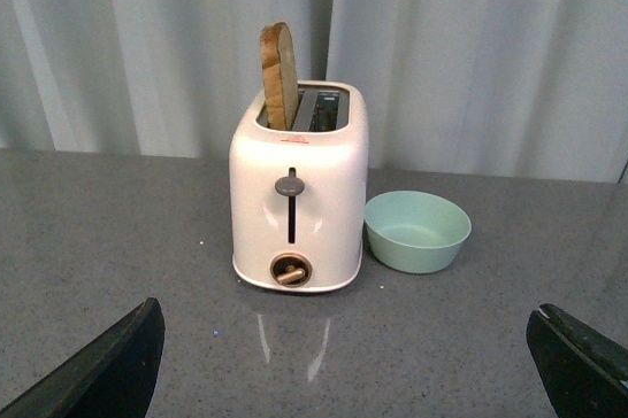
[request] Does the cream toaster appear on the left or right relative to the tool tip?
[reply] left
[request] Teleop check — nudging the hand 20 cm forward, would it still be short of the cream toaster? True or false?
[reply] True.
